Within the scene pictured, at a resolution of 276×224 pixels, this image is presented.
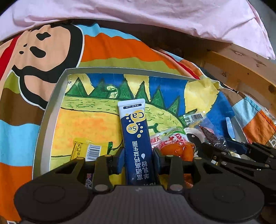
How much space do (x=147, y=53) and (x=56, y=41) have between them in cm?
24.0

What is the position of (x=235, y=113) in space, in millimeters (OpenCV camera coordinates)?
(243, -16, 259)

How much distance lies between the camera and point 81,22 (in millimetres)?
273

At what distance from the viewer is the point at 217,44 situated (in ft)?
1.252

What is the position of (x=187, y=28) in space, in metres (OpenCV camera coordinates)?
(0.158, -0.302, 0.324)

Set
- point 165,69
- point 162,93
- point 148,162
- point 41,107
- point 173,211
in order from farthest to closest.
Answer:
point 165,69 > point 162,93 > point 41,107 > point 148,162 > point 173,211

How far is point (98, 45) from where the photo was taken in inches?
10.02

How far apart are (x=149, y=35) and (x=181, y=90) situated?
0.988 ft

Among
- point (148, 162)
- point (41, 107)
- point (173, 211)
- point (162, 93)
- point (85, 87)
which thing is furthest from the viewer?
point (162, 93)

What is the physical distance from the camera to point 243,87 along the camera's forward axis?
318 mm

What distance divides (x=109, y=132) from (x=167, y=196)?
0.485 ft

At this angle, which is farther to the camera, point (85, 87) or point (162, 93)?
point (162, 93)

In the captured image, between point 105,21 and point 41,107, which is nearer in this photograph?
point 41,107

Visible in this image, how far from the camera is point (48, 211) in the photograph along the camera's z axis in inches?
1.35

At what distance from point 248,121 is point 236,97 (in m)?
0.079

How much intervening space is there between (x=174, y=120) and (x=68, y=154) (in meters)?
0.188

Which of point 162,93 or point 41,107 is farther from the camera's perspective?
point 162,93

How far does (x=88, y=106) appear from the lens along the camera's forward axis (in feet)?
0.689

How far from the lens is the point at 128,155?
149mm

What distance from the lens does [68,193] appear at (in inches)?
1.96

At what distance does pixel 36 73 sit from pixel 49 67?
1.32 inches

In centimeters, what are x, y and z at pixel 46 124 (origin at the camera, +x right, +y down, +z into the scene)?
(-13.3, 0.5, 14.8)

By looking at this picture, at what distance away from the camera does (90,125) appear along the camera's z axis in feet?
0.618
